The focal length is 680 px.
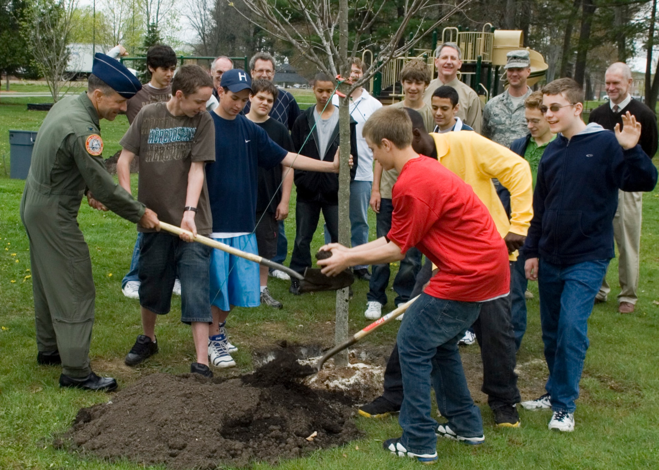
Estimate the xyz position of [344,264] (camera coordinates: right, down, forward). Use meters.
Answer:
(0.09, 0.16, 3.80)

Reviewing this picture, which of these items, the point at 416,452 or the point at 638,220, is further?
the point at 638,220

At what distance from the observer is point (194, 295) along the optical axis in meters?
4.92

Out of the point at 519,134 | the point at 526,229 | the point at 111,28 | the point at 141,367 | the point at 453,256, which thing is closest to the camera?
the point at 453,256

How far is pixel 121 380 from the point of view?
4.93 m

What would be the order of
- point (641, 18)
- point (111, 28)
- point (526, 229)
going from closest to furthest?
point (526, 229) < point (641, 18) < point (111, 28)

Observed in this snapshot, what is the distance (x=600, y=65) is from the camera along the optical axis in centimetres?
3650

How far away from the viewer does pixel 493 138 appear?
6812mm

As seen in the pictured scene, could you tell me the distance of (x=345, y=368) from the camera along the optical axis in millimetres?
5379

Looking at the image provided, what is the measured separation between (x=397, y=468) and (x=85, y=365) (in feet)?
7.44

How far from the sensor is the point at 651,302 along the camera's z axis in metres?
7.61

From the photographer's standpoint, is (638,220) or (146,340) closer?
(146,340)

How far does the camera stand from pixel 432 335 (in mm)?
3754

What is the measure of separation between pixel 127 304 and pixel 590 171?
174 inches

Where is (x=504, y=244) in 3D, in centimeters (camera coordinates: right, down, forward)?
(98, 5, 379)

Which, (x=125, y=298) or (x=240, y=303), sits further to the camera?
(x=125, y=298)

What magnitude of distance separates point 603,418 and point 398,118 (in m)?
2.51

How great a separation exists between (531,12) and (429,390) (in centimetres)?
3053

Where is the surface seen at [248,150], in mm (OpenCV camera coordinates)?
(-647, -681, 5457)

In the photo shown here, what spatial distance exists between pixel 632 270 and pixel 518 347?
236 centimetres

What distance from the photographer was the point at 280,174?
702cm

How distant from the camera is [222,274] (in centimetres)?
524

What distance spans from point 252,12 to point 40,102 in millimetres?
35688
